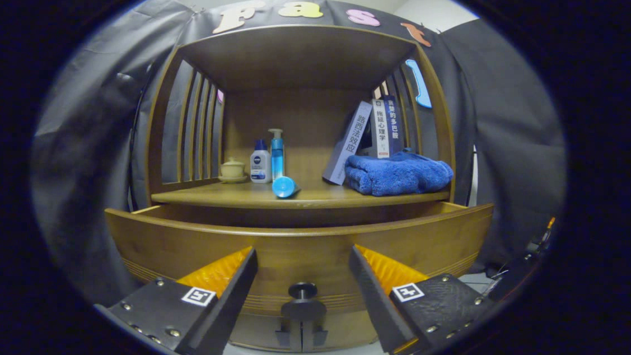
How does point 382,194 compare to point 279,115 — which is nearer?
point 382,194

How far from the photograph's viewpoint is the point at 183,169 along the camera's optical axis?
1.095 ft

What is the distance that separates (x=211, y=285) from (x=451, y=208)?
32.7 centimetres

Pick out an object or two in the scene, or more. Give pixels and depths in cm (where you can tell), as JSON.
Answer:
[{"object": "small cup", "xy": [232, 168], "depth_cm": 48.2}, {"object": "blue towel", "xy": [397, 174], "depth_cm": 25.5}, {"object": "drawer", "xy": [299, 246], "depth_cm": 14.3}, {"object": "desk", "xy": [254, 196]}]

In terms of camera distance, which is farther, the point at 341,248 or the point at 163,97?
the point at 163,97

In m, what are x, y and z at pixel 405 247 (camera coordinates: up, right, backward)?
(-0.078, 0.090, -0.154)

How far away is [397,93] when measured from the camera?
41.7cm

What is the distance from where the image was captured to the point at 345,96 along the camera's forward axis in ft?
1.965

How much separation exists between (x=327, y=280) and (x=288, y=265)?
0.041 m

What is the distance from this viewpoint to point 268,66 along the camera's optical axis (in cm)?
40.8

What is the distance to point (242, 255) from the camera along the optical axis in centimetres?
12.3

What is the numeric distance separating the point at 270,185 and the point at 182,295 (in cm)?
40.6

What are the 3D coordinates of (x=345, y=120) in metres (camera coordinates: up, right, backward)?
(0.225, 0.107, -0.601)

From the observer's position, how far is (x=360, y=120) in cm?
43.9

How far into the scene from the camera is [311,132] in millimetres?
599

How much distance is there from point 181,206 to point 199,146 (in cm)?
22.9

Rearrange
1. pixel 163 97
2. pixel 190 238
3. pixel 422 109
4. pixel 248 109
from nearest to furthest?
pixel 190 238 < pixel 163 97 < pixel 248 109 < pixel 422 109

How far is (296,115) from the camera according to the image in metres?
0.590
